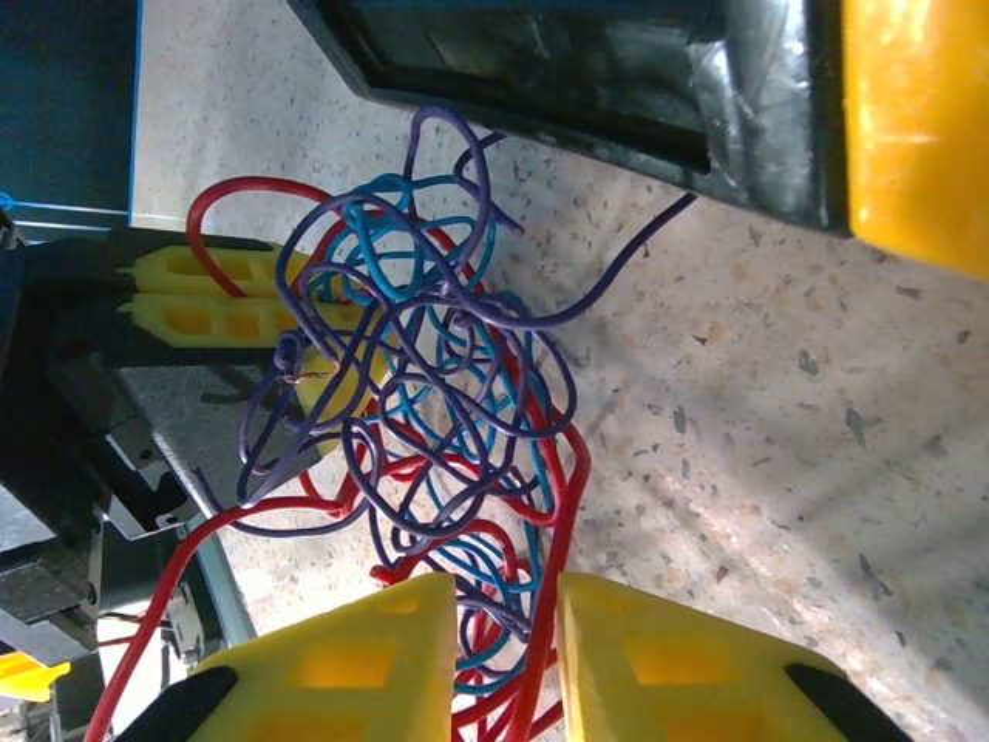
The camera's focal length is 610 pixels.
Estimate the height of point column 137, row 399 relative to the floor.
It's 7.9 cm up.

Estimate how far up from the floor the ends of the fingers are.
The tips are 4.3 cm up.

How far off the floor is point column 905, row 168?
Its height is 4.1 cm.

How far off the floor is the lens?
The camera is at 10.2 cm.

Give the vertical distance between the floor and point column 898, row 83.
Its height is 4.7 cm.

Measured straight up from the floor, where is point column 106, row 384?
It's 8.4 cm up.

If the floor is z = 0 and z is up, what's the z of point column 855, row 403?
Its height is 0.0 cm.

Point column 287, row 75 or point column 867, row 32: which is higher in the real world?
Point column 867, row 32 is higher.

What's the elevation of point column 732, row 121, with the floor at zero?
Its height is 4.1 cm.

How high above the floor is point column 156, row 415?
Its height is 7.5 cm.

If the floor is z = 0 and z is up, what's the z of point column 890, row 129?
Its height is 4.4 cm.

